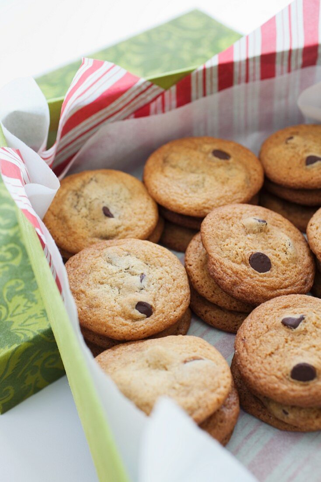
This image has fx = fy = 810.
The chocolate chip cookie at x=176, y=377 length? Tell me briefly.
Around 7.3 centimetres, longest side.
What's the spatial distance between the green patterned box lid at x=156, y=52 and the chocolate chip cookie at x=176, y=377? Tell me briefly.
Around 30.8 centimetres, point to point.
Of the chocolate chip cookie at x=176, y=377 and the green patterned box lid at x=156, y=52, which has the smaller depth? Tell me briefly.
Closer: the chocolate chip cookie
